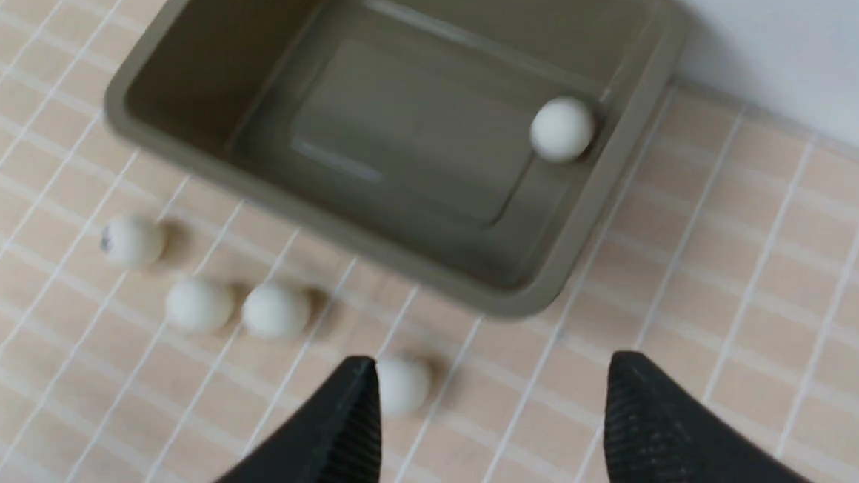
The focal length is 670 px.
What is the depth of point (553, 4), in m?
0.439
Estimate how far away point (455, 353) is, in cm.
43.5
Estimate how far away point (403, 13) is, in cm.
52.6
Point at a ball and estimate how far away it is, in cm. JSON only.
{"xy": [563, 122], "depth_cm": 44.1}
